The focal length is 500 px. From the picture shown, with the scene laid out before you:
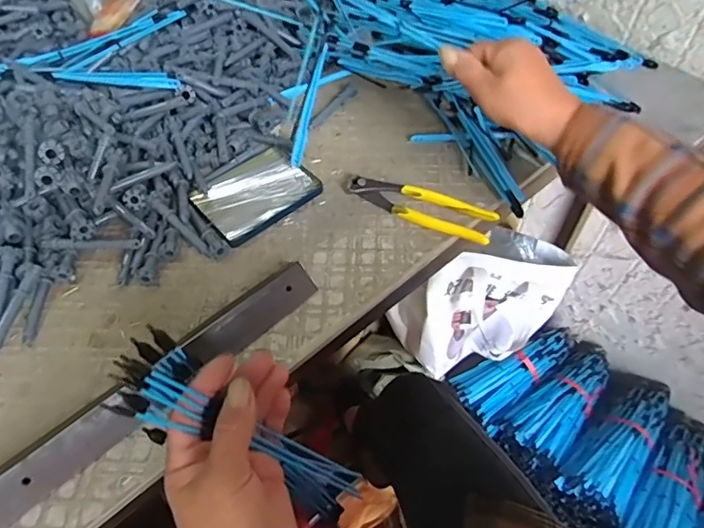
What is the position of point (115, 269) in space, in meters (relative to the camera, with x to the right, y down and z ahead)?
(-0.245, 0.006, 0.519)

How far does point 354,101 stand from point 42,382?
0.486 metres

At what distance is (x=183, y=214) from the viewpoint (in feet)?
1.759

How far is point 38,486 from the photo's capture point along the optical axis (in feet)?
1.270

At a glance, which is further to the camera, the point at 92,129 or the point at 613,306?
the point at 613,306

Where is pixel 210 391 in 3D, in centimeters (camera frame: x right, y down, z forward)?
(-8.8, 7.9, 31.2)

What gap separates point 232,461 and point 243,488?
0.051ft

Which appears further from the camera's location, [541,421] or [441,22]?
[541,421]

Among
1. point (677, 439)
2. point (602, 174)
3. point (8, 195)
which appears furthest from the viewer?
point (677, 439)

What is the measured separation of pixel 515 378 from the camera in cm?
102.9

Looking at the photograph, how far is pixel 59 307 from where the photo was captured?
0.499 m

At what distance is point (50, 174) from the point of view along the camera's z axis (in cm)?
54.0

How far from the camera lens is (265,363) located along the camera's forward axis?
0.331 meters

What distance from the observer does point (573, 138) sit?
0.378 m

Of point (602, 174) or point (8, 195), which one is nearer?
point (602, 174)

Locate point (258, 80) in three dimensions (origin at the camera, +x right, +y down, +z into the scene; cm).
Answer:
(-12.6, -24.5, 67.1)

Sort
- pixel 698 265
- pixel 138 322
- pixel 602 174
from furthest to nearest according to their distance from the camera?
pixel 138 322, pixel 602 174, pixel 698 265

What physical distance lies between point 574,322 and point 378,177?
73.5 centimetres

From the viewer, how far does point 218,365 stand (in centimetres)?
31.5

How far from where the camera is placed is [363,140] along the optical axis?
63.3 centimetres

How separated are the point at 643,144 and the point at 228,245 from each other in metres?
0.383

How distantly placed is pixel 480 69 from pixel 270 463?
338mm

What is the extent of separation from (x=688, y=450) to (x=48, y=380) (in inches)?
40.98
